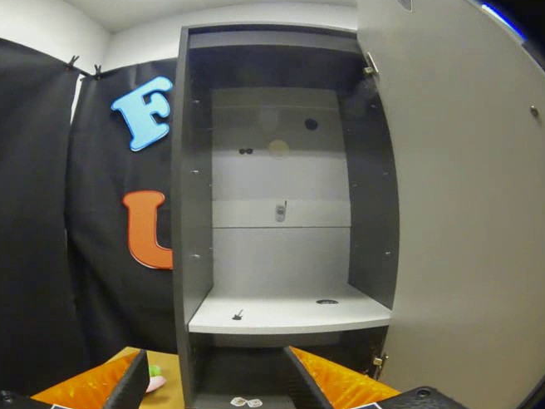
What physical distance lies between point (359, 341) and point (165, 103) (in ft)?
3.433

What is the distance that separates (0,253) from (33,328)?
31.6cm

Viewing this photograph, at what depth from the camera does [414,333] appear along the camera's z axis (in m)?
0.285

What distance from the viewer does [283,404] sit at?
337 mm

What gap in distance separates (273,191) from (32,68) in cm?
107.8

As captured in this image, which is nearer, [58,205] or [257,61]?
[257,61]

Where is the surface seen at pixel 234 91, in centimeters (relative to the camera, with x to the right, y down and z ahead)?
(-8.7, -35.4, 66.2)

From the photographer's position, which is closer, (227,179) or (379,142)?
(379,142)

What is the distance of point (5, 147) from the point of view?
520mm

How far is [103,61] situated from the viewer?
3.132ft

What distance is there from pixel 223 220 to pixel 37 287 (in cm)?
69.6

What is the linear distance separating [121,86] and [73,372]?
4.443ft

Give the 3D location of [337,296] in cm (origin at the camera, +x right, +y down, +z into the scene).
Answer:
(13.9, 20.5, 50.0)

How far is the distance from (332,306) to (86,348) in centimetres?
95.3

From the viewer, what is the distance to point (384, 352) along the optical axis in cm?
34.2

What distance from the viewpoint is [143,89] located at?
900 millimetres

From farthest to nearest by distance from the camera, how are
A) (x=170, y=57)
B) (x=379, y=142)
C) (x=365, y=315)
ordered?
(x=170, y=57)
(x=379, y=142)
(x=365, y=315)

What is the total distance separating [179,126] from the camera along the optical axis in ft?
1.211

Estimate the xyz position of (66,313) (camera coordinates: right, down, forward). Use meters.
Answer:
(-0.720, 0.430, 0.657)

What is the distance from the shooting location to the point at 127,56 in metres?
0.971

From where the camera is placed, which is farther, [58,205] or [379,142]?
[58,205]

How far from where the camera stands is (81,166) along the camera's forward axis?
803 millimetres

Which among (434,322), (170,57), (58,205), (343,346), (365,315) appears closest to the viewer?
(434,322)
